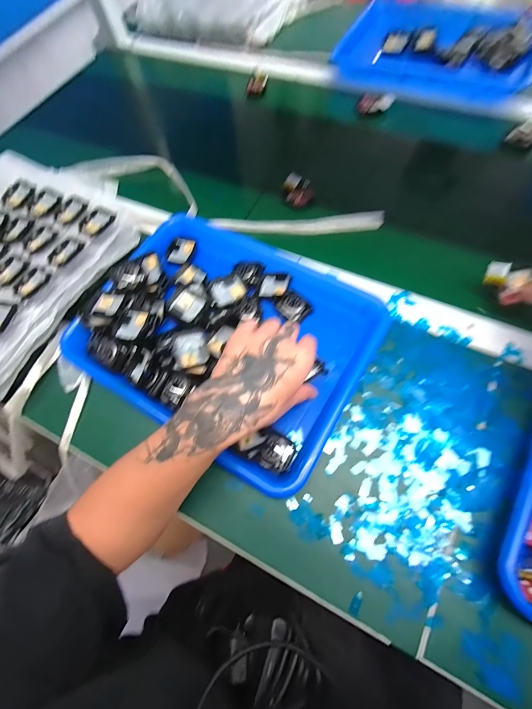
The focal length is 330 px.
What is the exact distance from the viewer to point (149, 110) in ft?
2.706

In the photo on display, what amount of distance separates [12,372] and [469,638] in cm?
53.7

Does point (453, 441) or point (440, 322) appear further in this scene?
point (440, 322)

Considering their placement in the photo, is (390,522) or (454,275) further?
(454,275)

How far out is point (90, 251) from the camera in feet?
1.417

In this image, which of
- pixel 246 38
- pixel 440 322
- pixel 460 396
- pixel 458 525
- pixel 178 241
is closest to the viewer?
pixel 458 525

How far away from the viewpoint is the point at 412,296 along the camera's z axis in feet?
1.331

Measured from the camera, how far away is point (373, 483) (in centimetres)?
33.0

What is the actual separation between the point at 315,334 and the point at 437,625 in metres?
0.294

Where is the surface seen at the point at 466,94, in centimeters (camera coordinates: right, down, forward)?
(33.1, -43.0, 54.1)

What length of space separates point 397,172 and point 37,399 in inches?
42.48

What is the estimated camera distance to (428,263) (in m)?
0.508

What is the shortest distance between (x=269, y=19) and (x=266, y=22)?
10 mm

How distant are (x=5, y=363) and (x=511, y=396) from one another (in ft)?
1.871

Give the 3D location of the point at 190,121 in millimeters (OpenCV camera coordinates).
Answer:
(-206, -632, 888)

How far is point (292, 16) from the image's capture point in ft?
2.320

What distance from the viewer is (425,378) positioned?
36.4cm

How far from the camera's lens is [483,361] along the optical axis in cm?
36.7

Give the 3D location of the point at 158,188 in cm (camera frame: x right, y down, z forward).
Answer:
(-19.4, -30.1, 59.5)

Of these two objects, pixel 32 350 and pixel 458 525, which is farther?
pixel 32 350

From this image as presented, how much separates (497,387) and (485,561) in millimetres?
170

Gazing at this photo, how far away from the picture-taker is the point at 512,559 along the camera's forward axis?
26.7cm

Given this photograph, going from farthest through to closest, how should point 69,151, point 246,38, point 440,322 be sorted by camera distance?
1. point 69,151
2. point 246,38
3. point 440,322
